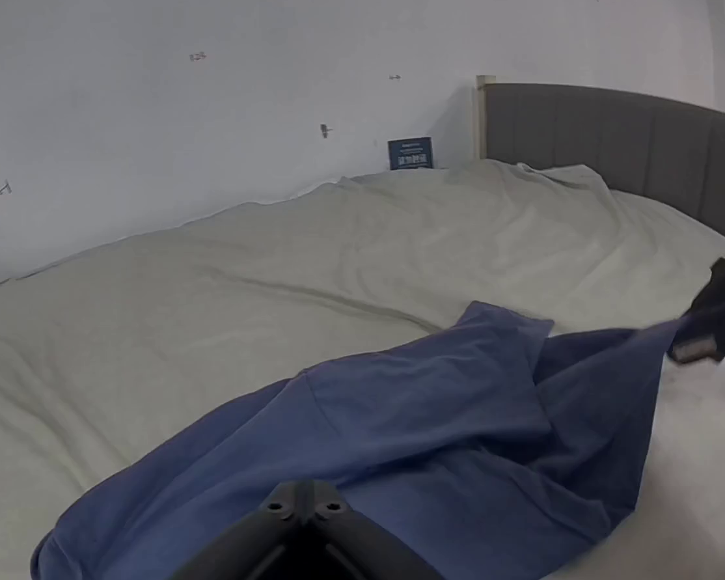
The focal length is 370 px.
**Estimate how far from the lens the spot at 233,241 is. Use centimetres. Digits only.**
70.0

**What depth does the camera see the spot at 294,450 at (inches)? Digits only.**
8.3

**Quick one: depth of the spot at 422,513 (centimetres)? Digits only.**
18.9

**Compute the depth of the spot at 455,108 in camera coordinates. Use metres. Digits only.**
1.260

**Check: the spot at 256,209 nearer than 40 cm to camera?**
nope

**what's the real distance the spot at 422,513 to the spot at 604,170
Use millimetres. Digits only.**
1001

